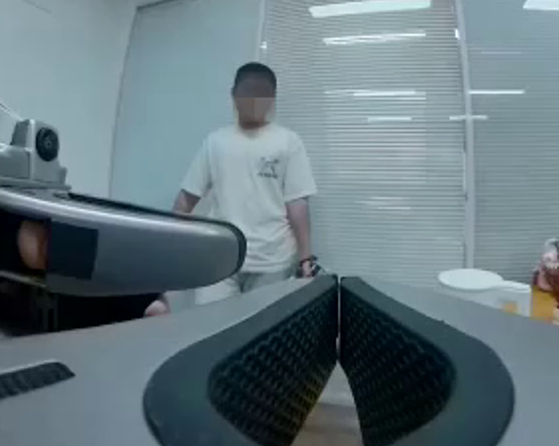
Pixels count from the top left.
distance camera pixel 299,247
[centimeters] The camera is 126.2cm from pixel 299,247.
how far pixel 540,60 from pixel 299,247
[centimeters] It's about 140.2cm.
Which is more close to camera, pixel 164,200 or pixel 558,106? Pixel 558,106, I think.
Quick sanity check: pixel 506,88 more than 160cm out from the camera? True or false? False
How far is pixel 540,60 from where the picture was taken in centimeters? It's about 91.6cm away.
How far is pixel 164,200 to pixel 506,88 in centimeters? It's about 188.2cm.
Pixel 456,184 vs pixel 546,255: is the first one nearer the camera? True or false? False
